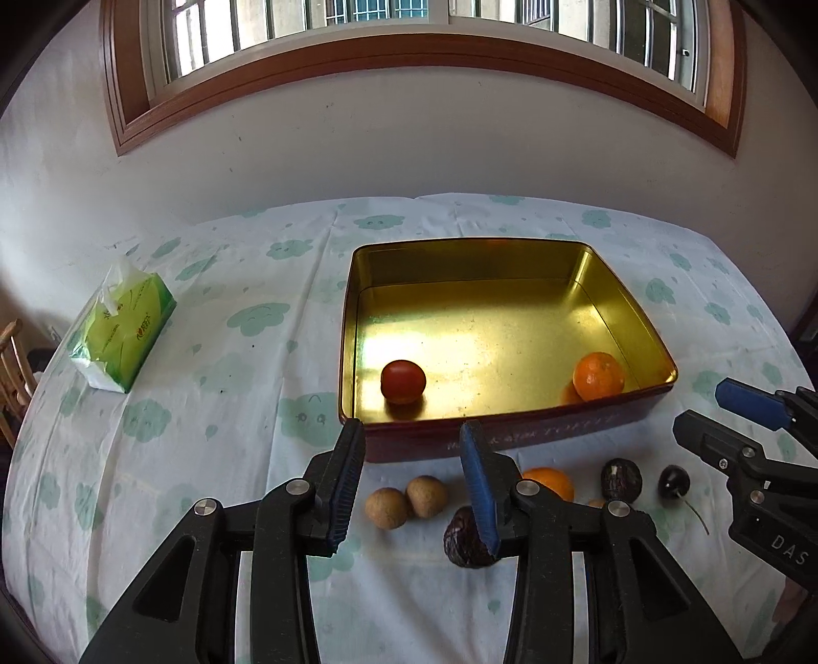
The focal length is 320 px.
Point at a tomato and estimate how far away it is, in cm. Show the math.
Location: (403, 381)
Edges: (400, 406), (405, 360)
Apparent size = sqrt((405 - 400)**2 + (406 - 360)**2) = 46 px
True size ~ 3.2 cm
Distance = focal length * true size / apparent size = 320 * 3.2 / 46 = 22.3 cm
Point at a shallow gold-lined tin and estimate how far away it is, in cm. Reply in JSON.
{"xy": [634, 306], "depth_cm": 21.6}
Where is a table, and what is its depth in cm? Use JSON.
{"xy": [204, 357], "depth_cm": 25.3}
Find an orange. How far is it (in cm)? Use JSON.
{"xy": [598, 375], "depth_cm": 19.4}
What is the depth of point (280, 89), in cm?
39.5
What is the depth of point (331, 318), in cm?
28.0
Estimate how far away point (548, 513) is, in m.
0.064
